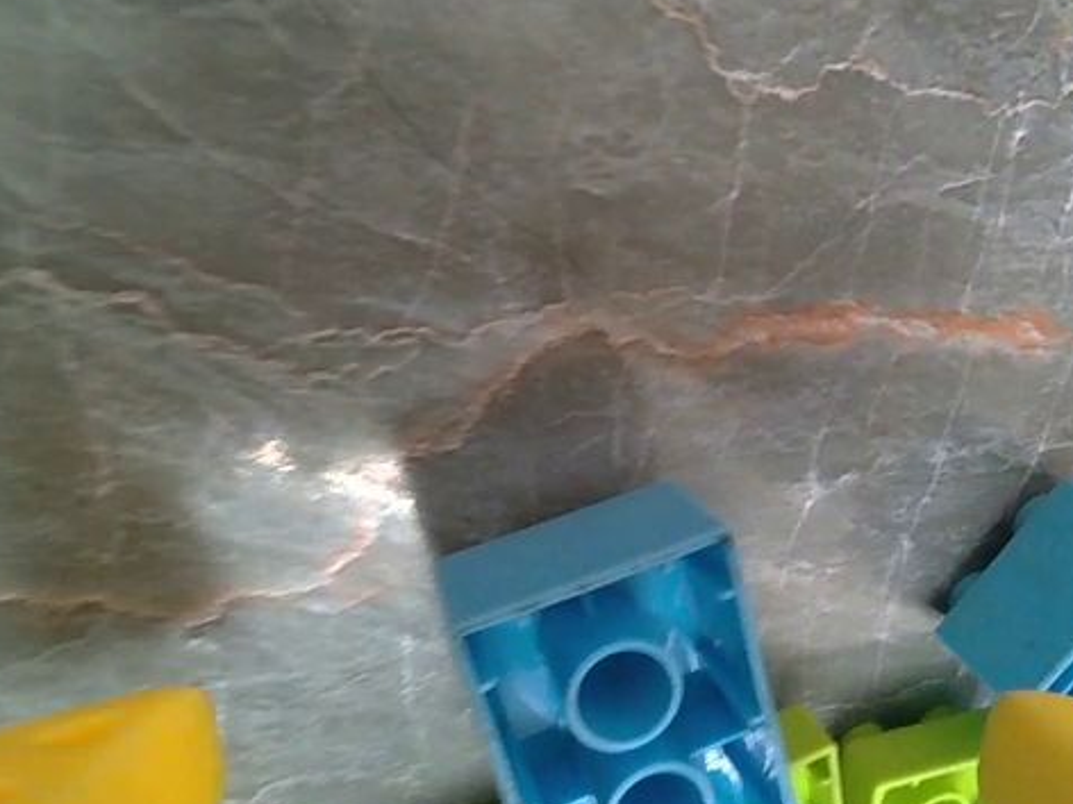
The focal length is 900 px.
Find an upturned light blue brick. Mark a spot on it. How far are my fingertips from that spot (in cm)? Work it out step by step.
Where the fingertips would meet: at (598, 732), depth ≈ 9.4 cm
Upturned light blue brick: at (610, 727), depth ≈ 9.8 cm
Ahead = object depth − fingertip depth = 9.8 − 9.4 = 0.4 cm
Right of the fingertips ≈ 0.1 cm
Down from the fingertips ≈ 0.1 cm
Straight-line distance = √(ahead² + right² + down²) = √(0.4² + 0.1² + 0.1²) = 0.4 cm
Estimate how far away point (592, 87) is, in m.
0.094
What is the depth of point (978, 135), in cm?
11.1
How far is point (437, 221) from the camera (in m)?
0.094
